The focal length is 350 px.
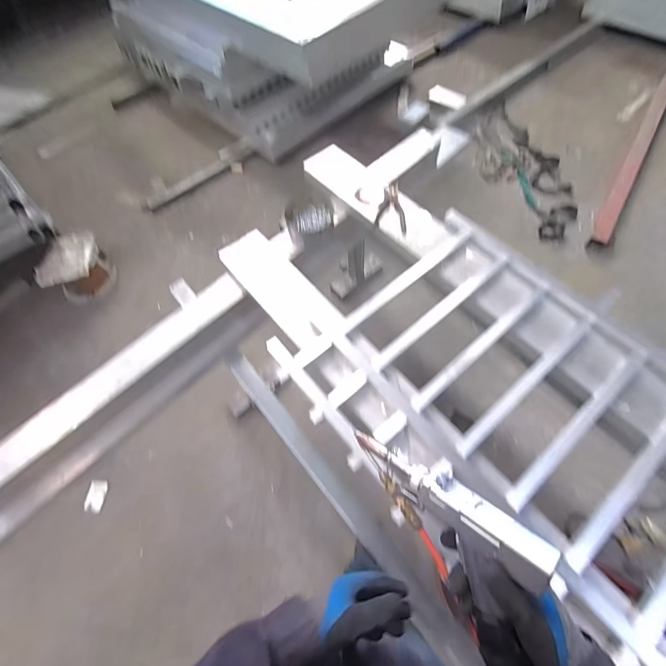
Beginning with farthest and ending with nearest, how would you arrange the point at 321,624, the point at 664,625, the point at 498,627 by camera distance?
the point at 664,625
the point at 321,624
the point at 498,627

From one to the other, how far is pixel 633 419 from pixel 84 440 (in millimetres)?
1328

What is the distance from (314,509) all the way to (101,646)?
0.806 meters

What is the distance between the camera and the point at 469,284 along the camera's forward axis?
0.939 meters

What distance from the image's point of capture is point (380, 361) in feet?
2.821

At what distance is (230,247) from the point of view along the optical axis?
1064 millimetres

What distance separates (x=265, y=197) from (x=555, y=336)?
1649 millimetres

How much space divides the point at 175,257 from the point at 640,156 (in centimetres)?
265.7

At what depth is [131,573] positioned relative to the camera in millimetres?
1239

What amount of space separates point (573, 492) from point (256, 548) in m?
1.210

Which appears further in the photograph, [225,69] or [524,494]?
[225,69]

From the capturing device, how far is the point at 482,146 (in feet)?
7.047

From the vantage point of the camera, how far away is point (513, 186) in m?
2.016

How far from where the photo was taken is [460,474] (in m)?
0.723

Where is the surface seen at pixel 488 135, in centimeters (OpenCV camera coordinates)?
(96.6, -123.0, 217.5)

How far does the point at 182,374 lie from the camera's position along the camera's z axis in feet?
3.275

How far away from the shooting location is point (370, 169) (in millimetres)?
1238

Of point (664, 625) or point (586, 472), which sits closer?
point (664, 625)

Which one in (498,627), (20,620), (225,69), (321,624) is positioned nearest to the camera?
(498,627)

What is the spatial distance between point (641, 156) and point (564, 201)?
0.537m

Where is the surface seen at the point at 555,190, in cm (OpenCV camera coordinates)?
(128.7, -82.6, 202.2)

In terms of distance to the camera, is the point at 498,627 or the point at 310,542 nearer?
the point at 498,627

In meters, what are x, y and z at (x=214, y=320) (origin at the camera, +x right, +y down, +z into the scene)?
(-0.346, -0.037, 1.022)
